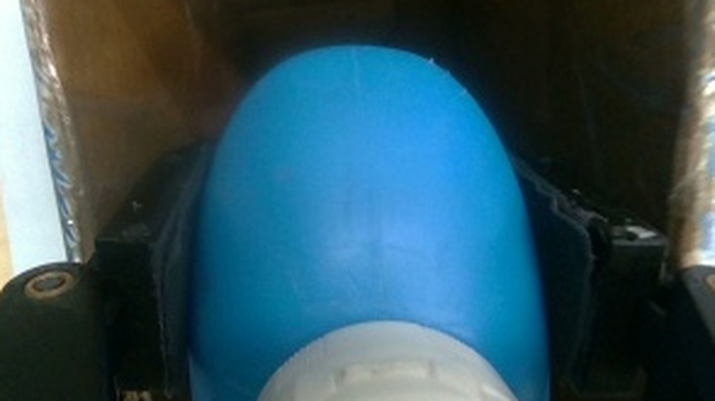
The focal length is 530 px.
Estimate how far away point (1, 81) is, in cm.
26.6
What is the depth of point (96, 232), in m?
0.073
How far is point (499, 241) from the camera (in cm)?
7.8
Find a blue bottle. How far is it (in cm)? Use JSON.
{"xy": [363, 222], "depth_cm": 7.3}
